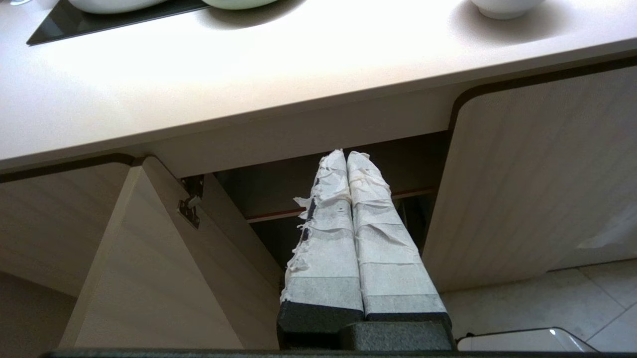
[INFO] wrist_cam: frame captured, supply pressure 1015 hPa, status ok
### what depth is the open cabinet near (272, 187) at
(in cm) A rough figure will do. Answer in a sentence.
The depth is 85 cm.

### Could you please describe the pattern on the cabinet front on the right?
It has a faint, streaky wood-grain pattern.

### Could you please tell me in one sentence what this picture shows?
The picture shows a gripper with tape-wrapped fingers in front of an open cabinet beneath a pale countertop.

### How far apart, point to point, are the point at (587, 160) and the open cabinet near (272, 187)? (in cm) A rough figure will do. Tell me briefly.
Close to 66 cm.

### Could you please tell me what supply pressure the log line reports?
The log line reports a supply pressure of 1015 hPa.

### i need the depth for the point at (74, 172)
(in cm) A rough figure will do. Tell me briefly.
About 42 cm from the camera.

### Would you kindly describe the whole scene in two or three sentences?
A gripper with two fingers wrapped in ragged white tape points towards an open cabinet with a dark interior. Above it is a pale countertop with a dark, flat panel at the upper left and parts of a few rounded, light-coloured items along the top edge. A light tiled floor and part of a white object with a dark edge are visible at the lower right.

